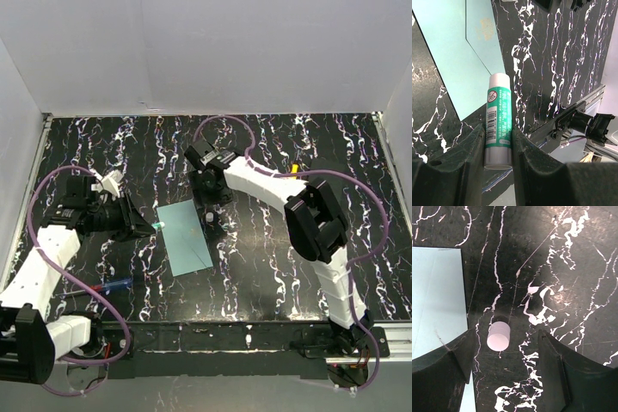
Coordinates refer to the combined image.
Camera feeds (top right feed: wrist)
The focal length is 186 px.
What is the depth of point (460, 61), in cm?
25.3
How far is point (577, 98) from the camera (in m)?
0.616
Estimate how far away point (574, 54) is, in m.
0.497
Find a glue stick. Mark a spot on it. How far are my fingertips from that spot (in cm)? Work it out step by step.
Where the fingertips would meet: at (497, 127), depth ≈ 14.9 cm
Glue stick: at (498, 110), depth ≈ 13.6 cm
Forward = object depth - fingertip depth = 13.6 - 14.9 = -1.3 cm
Right of the fingertips ≈ 0.1 cm
Down from the fingertips ≈ -1.4 cm
Distance = √(forward² + right² + down²) = √((-1.3)² + 0.1² + (-1.4)²) = 1.9 cm
